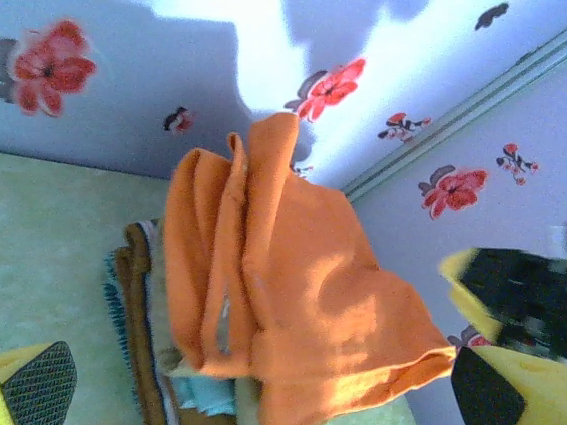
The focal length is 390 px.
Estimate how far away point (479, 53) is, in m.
0.558
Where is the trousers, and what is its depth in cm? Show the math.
Position in the image: (310, 298)
Edge pixels: (184, 156), (358, 410)
Size in the image = sqrt((358 - 184)^2 + (410 - 156)^2) = 308 px
True size: about 27.9 cm
Depth = focal length * true size / size in the image = 390 * 27.9 / 308 = 35.3 cm
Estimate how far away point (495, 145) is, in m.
0.649
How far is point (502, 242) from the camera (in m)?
0.632
